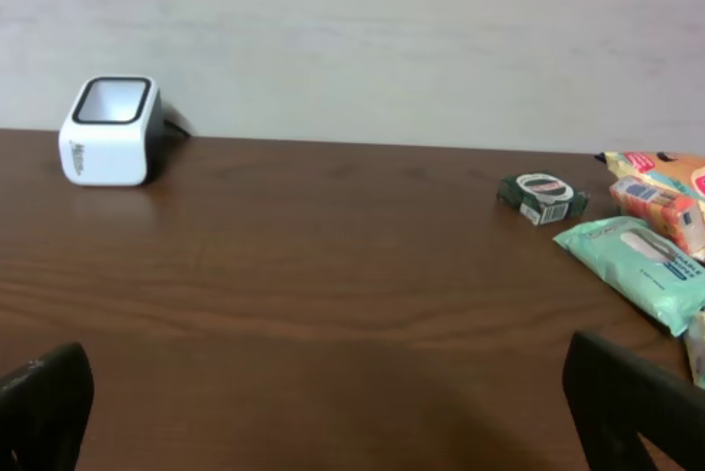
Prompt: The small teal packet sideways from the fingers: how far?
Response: 250 millimeters right

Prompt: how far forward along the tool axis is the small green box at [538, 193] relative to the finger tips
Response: 356 millimeters

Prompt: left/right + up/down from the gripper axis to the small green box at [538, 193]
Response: 216 millimeters right and 104 millimeters down

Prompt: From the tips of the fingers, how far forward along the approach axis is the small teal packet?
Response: 255 millimeters

